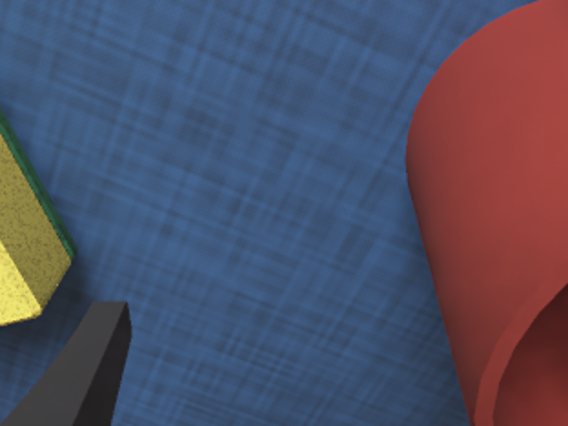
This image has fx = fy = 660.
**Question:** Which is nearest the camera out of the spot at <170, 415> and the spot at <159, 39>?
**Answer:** the spot at <159, 39>

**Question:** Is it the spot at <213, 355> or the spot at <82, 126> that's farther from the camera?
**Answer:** The spot at <213, 355> is deeper.

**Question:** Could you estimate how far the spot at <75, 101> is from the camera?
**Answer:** That's 19.7 centimeters.

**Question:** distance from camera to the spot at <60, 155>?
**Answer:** It's about 20.6 centimeters away.

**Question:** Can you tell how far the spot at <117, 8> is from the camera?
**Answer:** I'd estimate 18.3 centimeters.

